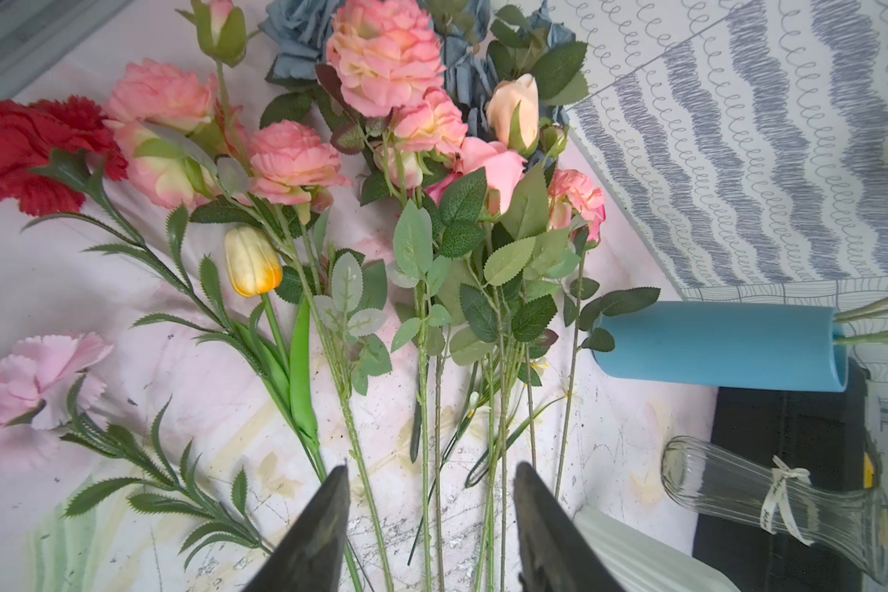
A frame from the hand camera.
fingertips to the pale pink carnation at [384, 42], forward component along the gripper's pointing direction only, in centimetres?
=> Roughly 16.7 cm ahead of the tips.
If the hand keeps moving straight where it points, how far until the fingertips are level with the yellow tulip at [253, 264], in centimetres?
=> Something like 14.1 cm.
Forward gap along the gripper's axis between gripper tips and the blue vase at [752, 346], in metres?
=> Roughly 0.204 m.
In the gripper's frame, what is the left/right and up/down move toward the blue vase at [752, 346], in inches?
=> Move the gripper 12.1 in to the right and 3.9 in down.
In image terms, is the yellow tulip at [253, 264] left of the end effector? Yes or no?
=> yes
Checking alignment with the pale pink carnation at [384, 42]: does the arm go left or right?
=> I'd say left.
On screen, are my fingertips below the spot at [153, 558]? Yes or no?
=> No.
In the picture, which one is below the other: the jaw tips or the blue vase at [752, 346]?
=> In the picture, the jaw tips are below the blue vase at [752, 346].
